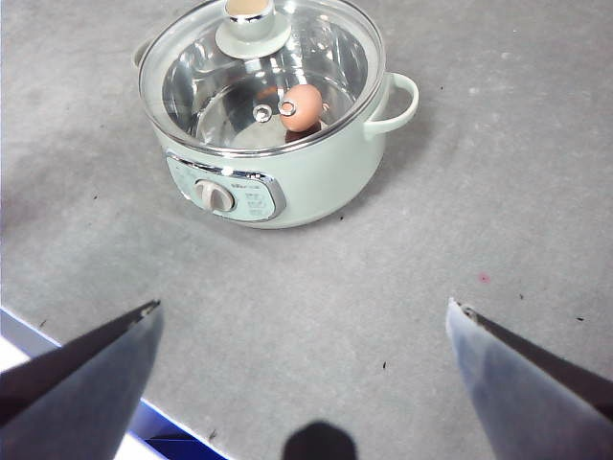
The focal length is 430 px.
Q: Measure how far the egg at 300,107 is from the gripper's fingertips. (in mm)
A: 327 mm
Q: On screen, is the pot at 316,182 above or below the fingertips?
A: above
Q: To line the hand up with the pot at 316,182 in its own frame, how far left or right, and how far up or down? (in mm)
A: 3 mm to the right, then 33 mm down
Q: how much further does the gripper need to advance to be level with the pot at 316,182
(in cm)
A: 27.5 cm
